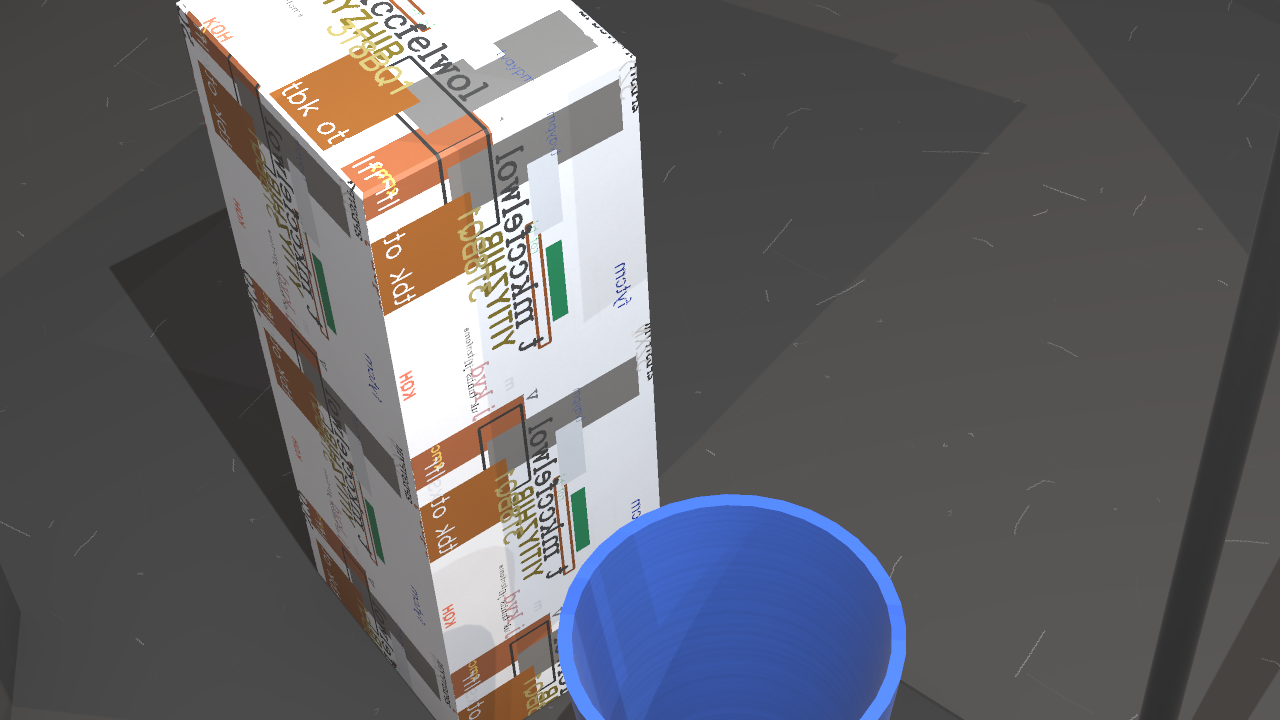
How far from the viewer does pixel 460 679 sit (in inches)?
21.92

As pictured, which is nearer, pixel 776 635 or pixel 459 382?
pixel 459 382

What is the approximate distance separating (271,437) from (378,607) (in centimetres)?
9.2

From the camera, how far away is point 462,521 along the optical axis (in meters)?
0.515

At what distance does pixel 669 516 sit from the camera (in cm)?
49.2

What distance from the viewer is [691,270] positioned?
27.19 inches

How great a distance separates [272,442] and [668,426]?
11.4 cm

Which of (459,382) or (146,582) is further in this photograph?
(146,582)

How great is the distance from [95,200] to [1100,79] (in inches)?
12.83

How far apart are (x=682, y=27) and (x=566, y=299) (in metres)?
0.295

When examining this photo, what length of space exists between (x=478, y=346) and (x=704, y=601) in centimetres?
8.3

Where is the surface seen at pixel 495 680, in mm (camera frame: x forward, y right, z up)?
(567, -36, -80)

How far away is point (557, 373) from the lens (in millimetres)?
503

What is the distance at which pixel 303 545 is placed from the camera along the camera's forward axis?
24.73 inches

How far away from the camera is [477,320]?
473 mm

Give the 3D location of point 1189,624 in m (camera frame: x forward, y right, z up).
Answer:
(0.452, 0.109, -0.053)

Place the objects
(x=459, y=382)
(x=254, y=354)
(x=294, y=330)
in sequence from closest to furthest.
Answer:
(x=459, y=382)
(x=294, y=330)
(x=254, y=354)

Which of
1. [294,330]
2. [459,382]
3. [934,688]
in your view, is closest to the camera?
[459,382]

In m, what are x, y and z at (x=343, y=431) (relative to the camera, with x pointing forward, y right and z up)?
(0.524, -0.069, -0.017)

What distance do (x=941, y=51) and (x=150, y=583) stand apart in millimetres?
313

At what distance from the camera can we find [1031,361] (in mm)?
662

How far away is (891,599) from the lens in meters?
0.475

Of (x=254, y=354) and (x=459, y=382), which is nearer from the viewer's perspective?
(x=459, y=382)
